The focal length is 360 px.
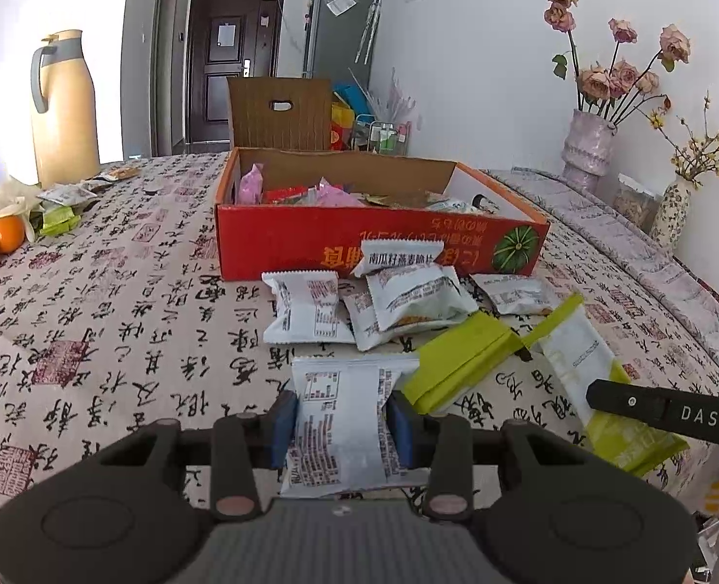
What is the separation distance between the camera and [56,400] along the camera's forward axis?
0.160m

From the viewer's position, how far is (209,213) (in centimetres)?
41.0

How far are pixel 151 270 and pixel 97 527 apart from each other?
30.0 centimetres

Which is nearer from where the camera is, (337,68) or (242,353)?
(242,353)

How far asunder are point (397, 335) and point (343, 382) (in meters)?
0.127

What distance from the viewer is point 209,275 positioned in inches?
11.80

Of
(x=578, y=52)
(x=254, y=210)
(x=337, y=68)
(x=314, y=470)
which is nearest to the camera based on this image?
(x=314, y=470)

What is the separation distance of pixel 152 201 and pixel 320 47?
2.816m

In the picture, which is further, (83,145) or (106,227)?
(83,145)

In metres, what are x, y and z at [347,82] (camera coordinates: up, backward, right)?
(1.782, -2.738, -0.086)

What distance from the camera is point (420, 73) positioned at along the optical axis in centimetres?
185.8

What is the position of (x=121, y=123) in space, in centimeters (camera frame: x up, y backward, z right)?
(126.7, -204.6, -172.1)

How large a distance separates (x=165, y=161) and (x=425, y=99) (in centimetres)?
165.3

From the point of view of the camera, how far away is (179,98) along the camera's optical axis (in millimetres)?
3461

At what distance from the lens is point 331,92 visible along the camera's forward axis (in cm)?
120.2

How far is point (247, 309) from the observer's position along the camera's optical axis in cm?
26.7

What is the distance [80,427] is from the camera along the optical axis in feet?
0.501

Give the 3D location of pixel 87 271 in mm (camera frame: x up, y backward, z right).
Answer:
(24, -280, -261)

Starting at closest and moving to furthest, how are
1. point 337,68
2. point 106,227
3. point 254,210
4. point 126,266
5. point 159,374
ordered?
point 159,374 < point 254,210 < point 126,266 < point 106,227 < point 337,68

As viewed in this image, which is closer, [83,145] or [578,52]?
[83,145]

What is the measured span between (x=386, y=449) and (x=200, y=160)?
68.1 cm

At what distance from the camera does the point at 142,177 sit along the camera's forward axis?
533 mm

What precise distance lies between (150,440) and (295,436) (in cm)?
5.6
